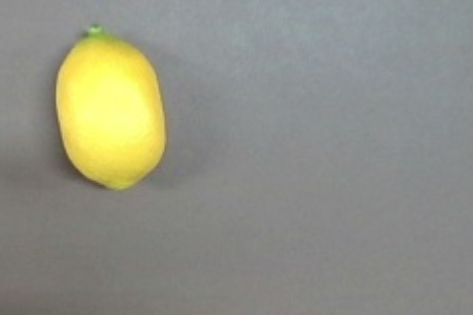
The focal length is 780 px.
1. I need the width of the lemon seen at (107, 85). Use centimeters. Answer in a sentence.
Width-wise, the lemon seen at (107, 85) comes in at 5.9 cm.
